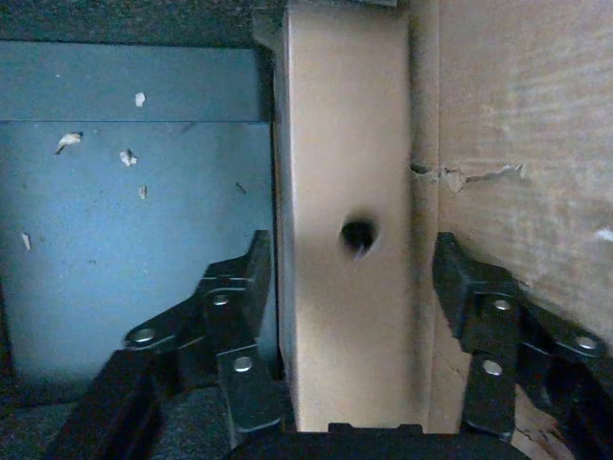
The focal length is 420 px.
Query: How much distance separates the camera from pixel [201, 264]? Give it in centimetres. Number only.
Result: 26.4
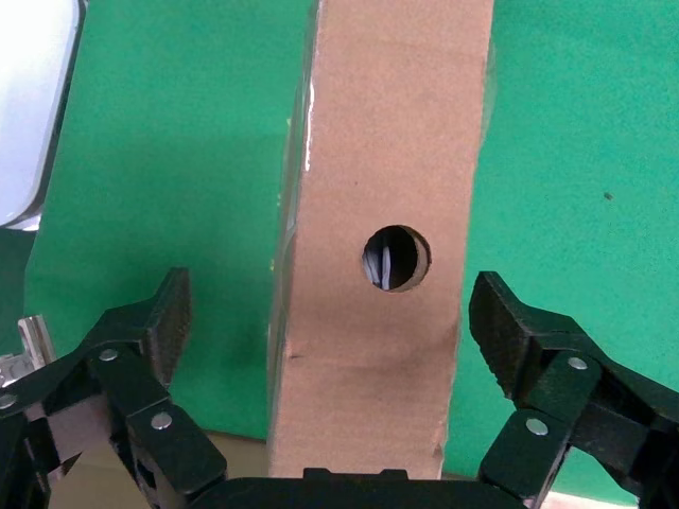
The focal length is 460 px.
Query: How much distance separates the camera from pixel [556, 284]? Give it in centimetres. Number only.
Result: 40.8
